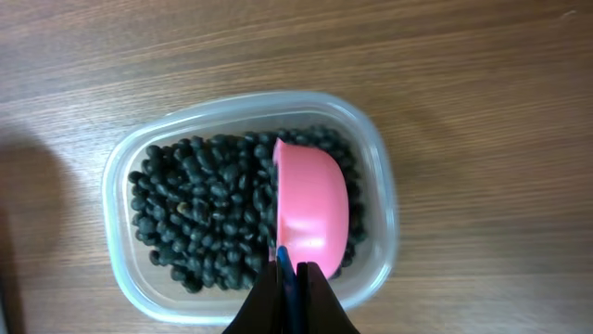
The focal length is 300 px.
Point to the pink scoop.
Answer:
(313, 209)

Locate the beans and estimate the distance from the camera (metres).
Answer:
[195, 217], 0.173 metres

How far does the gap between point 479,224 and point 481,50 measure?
0.122 m

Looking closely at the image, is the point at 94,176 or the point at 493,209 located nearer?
the point at 493,209

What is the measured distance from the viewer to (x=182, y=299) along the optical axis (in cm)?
17.4

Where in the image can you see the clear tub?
(375, 176)

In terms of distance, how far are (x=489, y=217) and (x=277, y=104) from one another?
0.169m

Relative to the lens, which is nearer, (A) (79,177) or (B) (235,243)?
(B) (235,243)

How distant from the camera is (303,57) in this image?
0.746ft

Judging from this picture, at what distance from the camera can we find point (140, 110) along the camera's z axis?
0.248 m

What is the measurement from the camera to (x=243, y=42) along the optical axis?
0.234 m

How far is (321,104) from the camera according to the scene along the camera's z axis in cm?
15.4

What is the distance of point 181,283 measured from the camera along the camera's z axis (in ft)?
0.600

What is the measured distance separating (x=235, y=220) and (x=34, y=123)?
225mm

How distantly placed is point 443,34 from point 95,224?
313mm

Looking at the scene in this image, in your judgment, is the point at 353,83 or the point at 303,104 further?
the point at 353,83

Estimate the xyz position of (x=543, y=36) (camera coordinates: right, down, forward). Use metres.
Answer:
(0.170, -0.088, 0.203)

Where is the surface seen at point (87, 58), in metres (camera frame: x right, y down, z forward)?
(-0.177, -0.092, 0.255)

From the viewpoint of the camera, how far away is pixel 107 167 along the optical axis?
170 mm

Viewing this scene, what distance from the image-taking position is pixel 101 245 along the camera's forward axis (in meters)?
0.254
